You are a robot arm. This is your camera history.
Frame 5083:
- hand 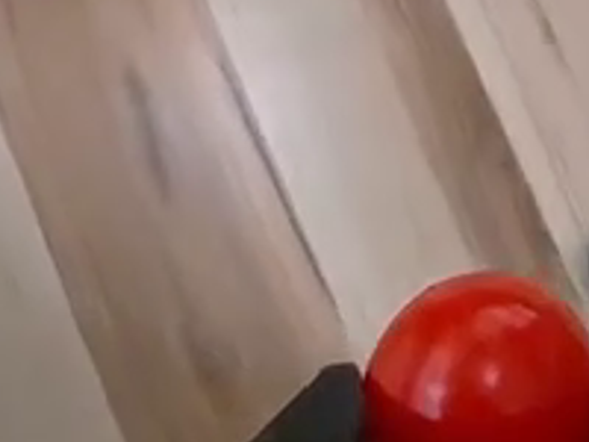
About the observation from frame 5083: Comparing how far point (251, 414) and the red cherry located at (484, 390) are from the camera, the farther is point (251, 414).
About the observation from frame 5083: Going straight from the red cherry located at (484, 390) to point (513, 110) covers 10 cm.
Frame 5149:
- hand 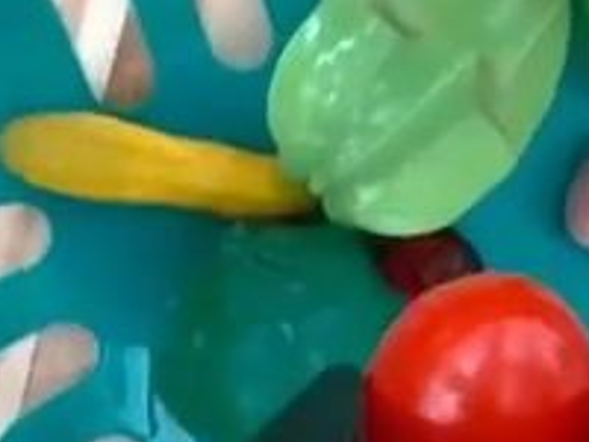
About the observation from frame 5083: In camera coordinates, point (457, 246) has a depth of 18 cm.
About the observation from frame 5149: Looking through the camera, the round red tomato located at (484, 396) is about 9 cm away.
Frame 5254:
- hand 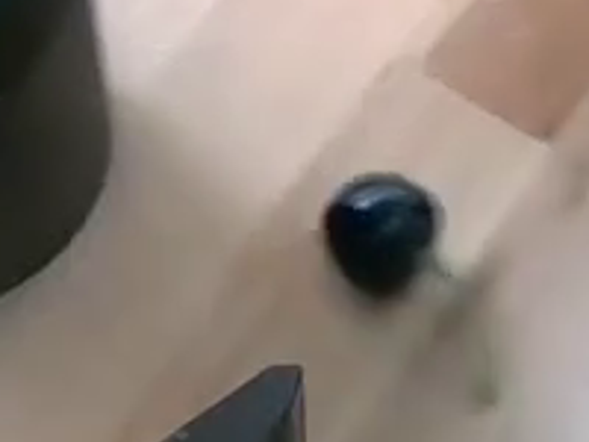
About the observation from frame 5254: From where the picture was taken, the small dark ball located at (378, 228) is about 20 cm away.
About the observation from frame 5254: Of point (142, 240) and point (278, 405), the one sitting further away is point (142, 240).
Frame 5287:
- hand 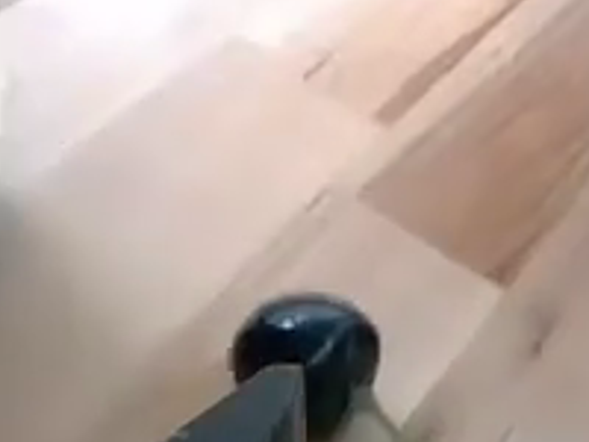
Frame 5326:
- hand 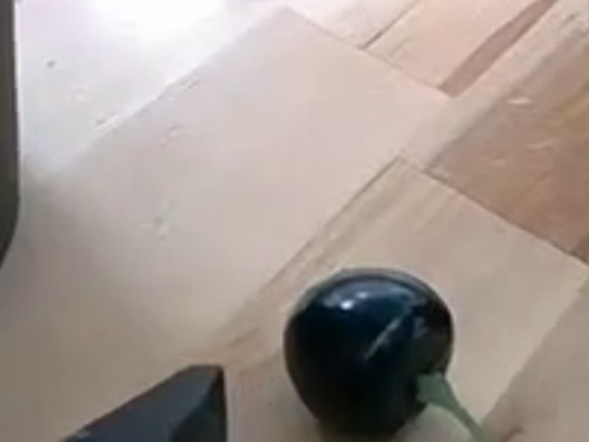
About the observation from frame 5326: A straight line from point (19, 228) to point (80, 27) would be 5 cm long.
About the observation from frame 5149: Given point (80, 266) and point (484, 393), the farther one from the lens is point (80, 266).
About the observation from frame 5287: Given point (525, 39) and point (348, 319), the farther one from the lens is point (525, 39).
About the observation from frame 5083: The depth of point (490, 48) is 19 cm.
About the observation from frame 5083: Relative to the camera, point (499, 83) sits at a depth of 19 cm.
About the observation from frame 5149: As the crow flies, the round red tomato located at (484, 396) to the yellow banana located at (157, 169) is 12 cm.
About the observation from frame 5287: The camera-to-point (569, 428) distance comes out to 17 cm.
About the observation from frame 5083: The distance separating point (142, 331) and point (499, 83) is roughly 8 cm.
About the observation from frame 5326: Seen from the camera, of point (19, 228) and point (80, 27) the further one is point (80, 27).
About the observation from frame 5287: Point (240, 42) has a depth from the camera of 23 cm.
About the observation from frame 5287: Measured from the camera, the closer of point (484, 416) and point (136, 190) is point (484, 416).
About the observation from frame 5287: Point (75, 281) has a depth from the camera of 19 cm.
